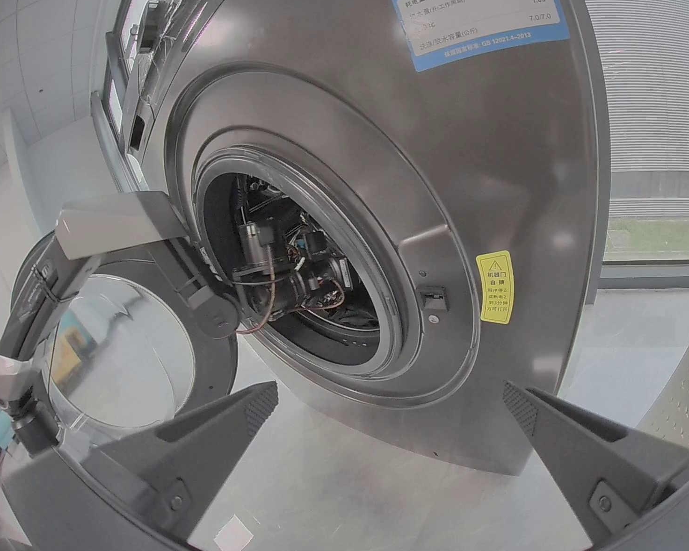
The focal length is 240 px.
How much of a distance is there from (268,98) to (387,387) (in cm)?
32.6

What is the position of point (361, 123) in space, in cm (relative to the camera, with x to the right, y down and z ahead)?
(0.7, -8.0, 11.4)

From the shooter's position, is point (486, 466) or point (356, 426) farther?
point (356, 426)

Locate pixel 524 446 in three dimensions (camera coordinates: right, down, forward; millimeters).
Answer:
(220, 228, 222)

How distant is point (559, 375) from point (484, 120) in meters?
0.184

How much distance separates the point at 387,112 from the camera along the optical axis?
102 mm

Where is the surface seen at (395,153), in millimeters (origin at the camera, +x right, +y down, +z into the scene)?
(25, -63, 115)

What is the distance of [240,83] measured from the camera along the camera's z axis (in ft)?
0.464

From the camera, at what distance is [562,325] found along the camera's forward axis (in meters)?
0.111

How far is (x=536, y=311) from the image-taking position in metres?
0.117

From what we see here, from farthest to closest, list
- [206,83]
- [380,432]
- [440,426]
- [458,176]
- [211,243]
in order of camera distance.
[380,432], [211,243], [440,426], [206,83], [458,176]

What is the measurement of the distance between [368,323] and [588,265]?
0.352m

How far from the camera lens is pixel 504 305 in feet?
0.420

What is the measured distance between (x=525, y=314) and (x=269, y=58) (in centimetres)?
22.4

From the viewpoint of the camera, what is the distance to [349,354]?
14.15 inches

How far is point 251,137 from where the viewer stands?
6.85 inches

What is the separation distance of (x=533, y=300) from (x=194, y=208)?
386 millimetres

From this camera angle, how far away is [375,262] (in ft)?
0.579

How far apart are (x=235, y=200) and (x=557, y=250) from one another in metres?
0.376

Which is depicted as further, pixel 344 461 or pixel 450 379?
pixel 344 461

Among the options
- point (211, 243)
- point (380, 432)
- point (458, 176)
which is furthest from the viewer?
point (380, 432)

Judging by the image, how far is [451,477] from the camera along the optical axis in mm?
374

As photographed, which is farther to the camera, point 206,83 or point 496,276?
point 206,83
